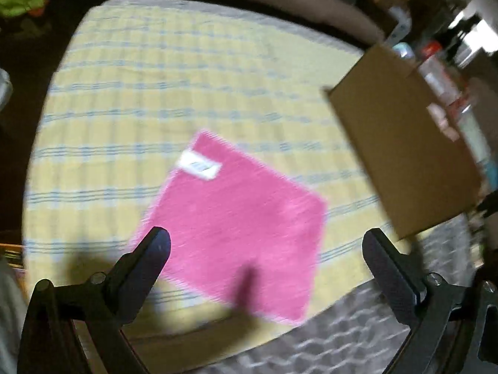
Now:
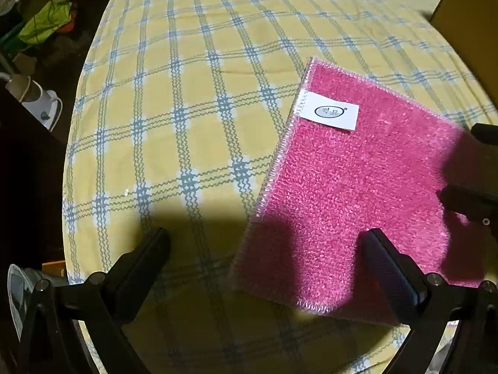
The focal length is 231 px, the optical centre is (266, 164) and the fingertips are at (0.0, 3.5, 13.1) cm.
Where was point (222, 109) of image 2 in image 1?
[137, 152]
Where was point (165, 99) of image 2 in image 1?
[104, 136]
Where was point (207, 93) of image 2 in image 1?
[130, 139]
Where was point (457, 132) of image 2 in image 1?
[299, 191]
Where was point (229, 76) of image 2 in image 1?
[146, 129]
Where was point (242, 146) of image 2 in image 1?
[144, 178]
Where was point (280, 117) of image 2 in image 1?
[169, 164]
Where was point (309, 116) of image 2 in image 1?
[185, 167]
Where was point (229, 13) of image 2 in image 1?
[159, 76]
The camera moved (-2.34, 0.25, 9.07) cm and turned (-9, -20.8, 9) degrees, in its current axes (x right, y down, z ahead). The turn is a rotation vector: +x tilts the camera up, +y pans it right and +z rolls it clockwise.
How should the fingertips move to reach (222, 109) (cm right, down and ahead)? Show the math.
Match in image 1: (137, 152)
Lens distortion: too large to triangulate
Estimated depth ≈ 13.6 cm
Right of the camera = (x - centre x) * depth / focal length = (222 - 266) * 13.6 / 231 = -2.6 cm
Down from the camera = (y - centre y) * depth / focal length = (109 - 164) * 13.6 / 231 = -3.2 cm
From the fingertips = (right, down, depth) - fingertips = (-2.6, -3.2, 13.6) - (0.0, 3.5, 13.1) = (-2.6, -6.7, 0.5) cm
Would the fingertips close on that exact spot? no
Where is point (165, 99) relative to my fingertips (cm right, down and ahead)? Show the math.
Match in image 1: (104, 136)
Lens distortion: too large to triangulate
Estimated depth ≈ 13.8 cm
Right of the camera ≈ -6.7 cm
Down from the camera ≈ -4.3 cm
From the fingertips = (right, down, depth) - fingertips = (-6.7, -4.3, 13.8) - (0.0, 3.5, 13.1) = (-6.7, -7.8, 0.7) cm
Would the fingertips close on that exact spot? no
